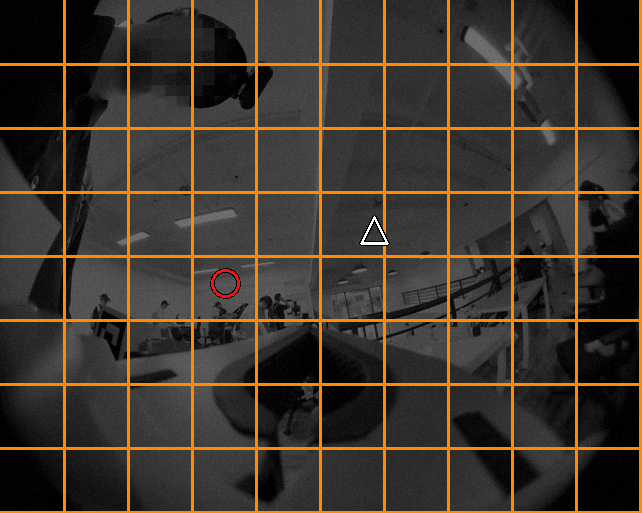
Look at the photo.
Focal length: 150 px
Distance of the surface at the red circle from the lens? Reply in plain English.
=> The surface at the red circle sits 5.59 metres from the camera.
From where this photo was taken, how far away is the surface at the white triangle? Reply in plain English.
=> Measured from the camera, the surface at the white triangle is 5.46 metres away.
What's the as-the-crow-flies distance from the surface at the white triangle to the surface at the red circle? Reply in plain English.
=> Measured in 3D, the distance from the surface at the white triangle to the surface at the red circle is 6.22 metres.
